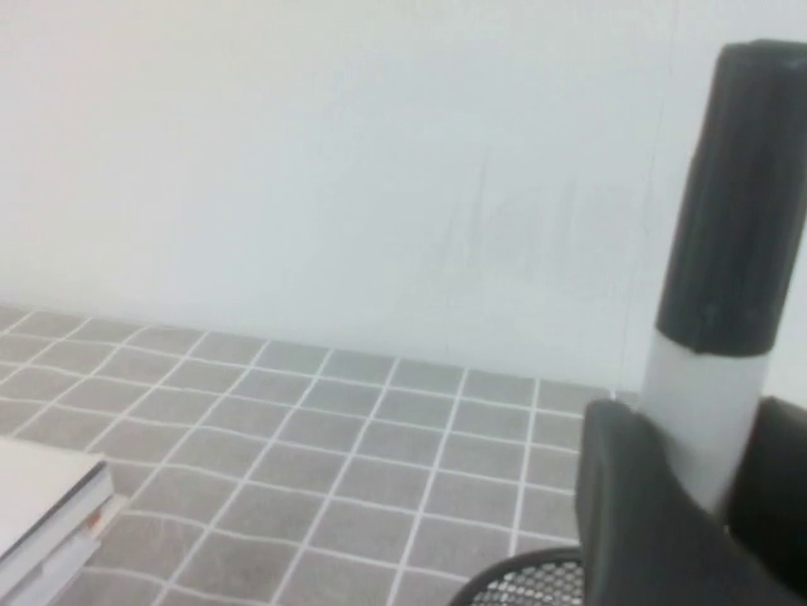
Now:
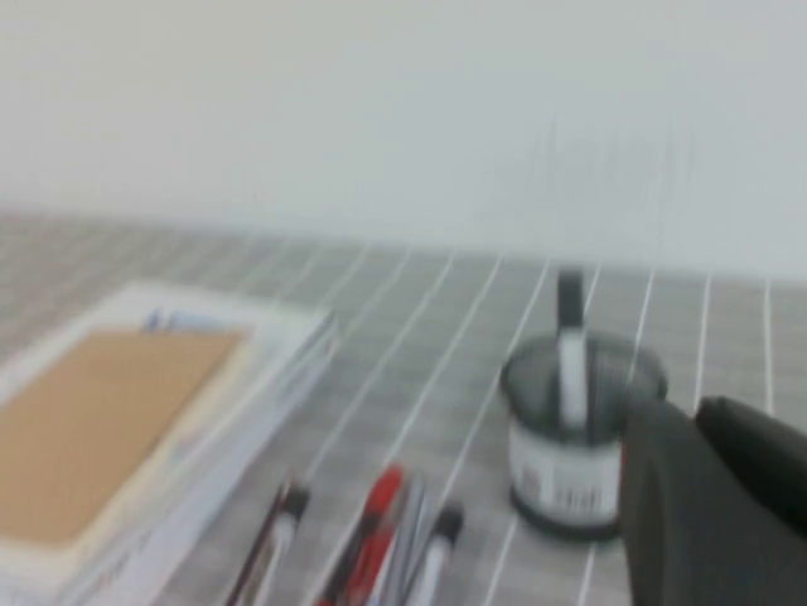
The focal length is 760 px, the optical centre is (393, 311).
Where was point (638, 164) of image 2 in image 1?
[576, 280]
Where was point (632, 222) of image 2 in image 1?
[565, 359]
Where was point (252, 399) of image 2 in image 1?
out of view
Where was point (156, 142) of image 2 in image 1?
out of view
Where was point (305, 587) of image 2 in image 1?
out of view
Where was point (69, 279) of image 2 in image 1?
out of view
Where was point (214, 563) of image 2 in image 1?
out of view
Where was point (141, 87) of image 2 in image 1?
out of view
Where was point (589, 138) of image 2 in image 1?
[509, 240]
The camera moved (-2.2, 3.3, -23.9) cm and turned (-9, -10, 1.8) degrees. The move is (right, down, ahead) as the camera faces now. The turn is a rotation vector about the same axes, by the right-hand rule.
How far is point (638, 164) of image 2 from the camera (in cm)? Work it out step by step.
Match in image 1: (576, 280)
Lens distortion: small
Without the rotation = (576, 280) rotated by (9, 10, -1.8) degrees = (727, 144)
Parallax in x = 727 - 638 = 89 px
Pixels from centre = 727 - 393 = 334 px
Depth = (focal length * move right - pixels from centre * move ahead) / parallax = (760 * (-2.2) - 334 * (-23.9)) / 89 = (-1672 - (-7982.6)) / 89 = 6310.6 / 89 = 70.9 cm
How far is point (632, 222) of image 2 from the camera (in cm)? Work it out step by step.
Match in image 1: (565, 359)
Lens distortion: small
Without the rotation = (565, 359) rotated by (9, 10, -1.8) degrees = (712, 230)
Parallax in x = 712 - 632 = 80 px
Pixels from centre = 712 - 393 = 319 px
Depth = (focal length * move right - pixels from centre * move ahead) / parallax = (760 * (-2.2) - 319 * (-23.9)) / 80 = (-1672 - (-7624.1)) / 80 = 5952.1 / 80 = 74.4 cm
